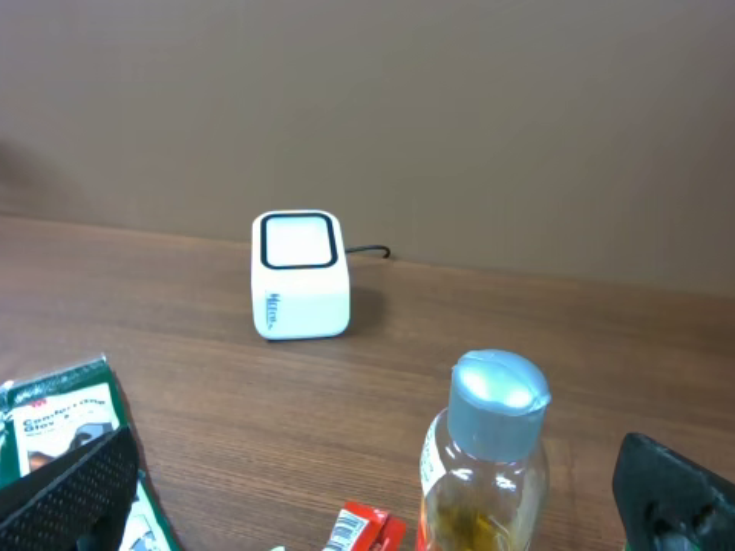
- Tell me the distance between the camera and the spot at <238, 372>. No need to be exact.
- 17 inches
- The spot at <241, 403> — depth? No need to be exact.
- 15 inches
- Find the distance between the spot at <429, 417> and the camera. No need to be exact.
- 15 inches
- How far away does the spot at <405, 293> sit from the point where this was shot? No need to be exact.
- 22 inches
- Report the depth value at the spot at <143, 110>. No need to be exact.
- 25 inches
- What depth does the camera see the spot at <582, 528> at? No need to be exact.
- 12 inches
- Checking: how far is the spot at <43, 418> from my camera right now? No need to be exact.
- 13 inches
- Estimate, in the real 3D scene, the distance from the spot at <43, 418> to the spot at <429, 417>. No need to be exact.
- 11 inches
